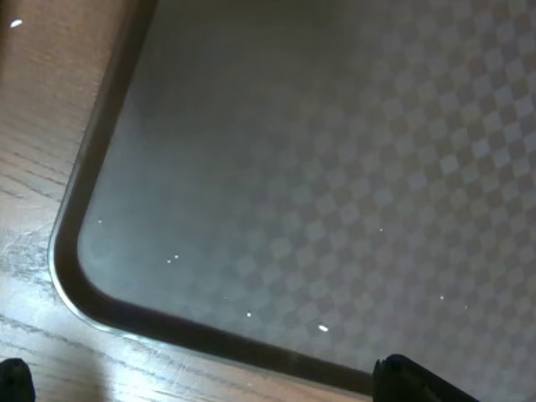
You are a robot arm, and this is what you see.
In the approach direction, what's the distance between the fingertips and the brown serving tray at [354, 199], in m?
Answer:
0.195 metres
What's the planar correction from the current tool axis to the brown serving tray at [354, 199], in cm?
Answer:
right 9.6 centimetres; down 4.2 centimetres
